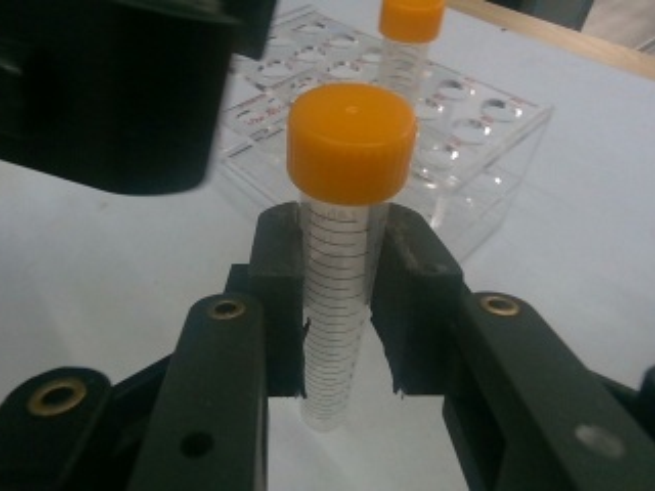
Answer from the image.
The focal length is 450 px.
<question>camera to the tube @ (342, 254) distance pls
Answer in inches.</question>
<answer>Looks like 2.9 inches.</answer>
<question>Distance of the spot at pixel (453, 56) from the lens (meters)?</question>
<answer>Estimated at 0.384 meters.</answer>
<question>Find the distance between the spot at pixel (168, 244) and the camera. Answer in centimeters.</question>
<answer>It's 23.2 centimeters away.</answer>
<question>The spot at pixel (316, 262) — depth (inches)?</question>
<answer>Maybe 3.0 inches.</answer>
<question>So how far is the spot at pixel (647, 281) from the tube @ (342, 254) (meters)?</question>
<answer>approx 0.220 meters</answer>
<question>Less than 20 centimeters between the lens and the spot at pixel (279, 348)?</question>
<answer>Yes</answer>
